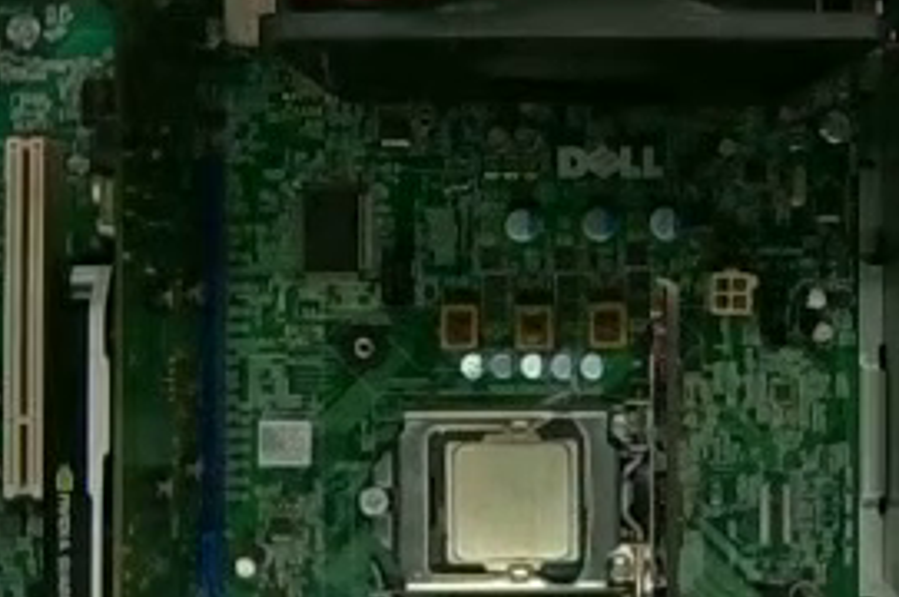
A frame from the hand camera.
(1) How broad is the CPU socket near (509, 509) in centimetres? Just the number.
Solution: 5.5
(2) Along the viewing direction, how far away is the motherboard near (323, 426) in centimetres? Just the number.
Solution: 32.8
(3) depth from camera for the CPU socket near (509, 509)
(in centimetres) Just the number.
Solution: 32.4
